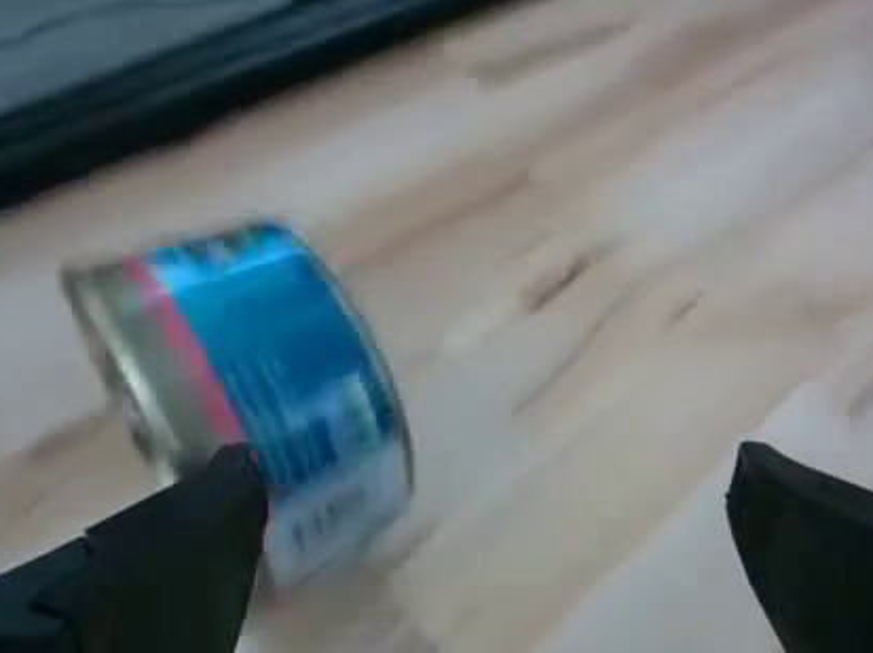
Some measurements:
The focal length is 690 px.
Along the gripper's forward direction, how far do the fingertips have left to the round can near (237, 356)?
A) 2 cm B) 1 cm

A) 2 cm

Side offset from my fingertips to the round can near (237, 356)?
A) 5 cm right B) 5 cm left

B) 5 cm left

Should the gripper go up or down in the onboard camera view so it's aimed squarely at the round can near (237, 356)?
A) down B) up

B) up

